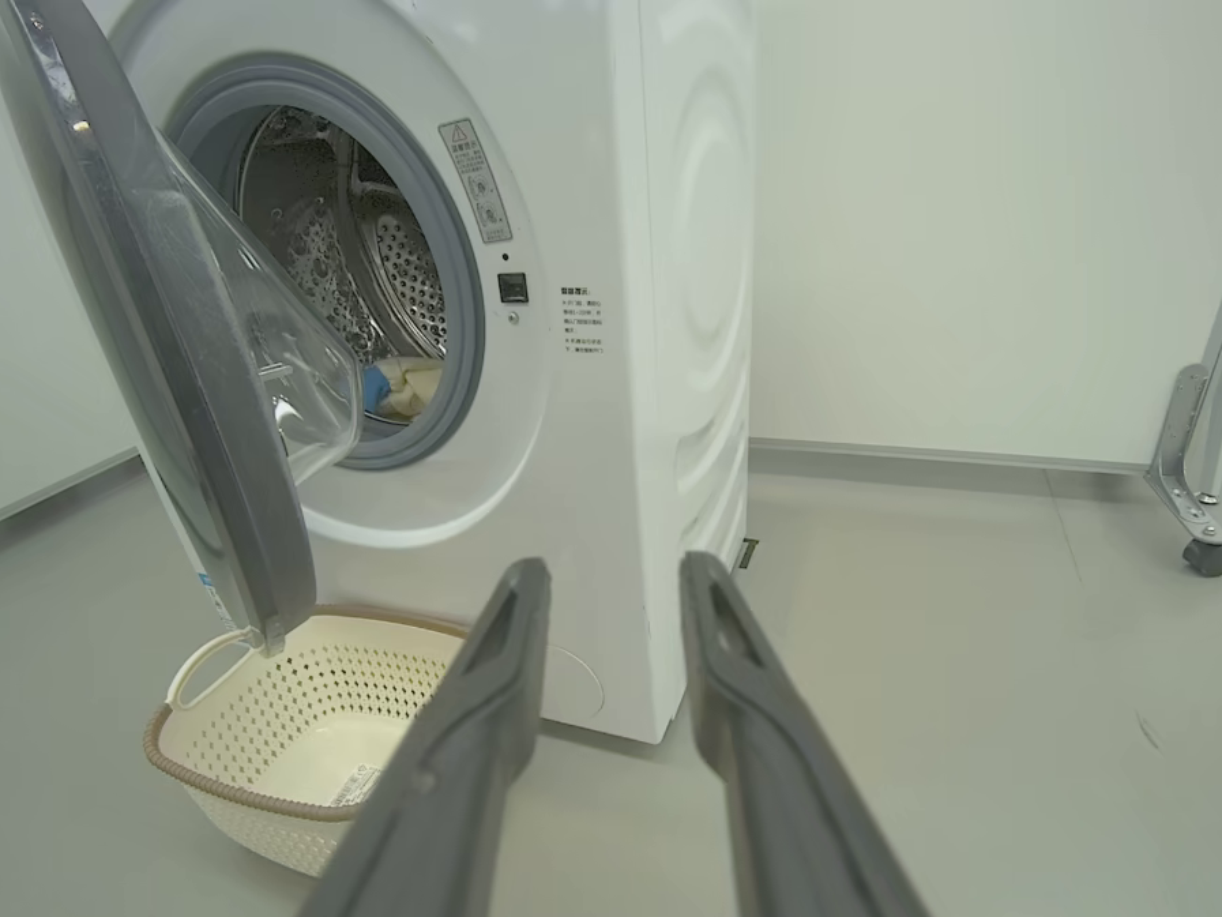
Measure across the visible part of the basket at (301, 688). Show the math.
Actual span ≈ 23.6 cm
Endpoints: (216, 825), (352, 608)
Span in pixels = √((352 - 216)² + (825 - 608)²) = 256 px
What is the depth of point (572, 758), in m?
0.694
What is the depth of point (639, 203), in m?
0.451
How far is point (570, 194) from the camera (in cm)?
43.4
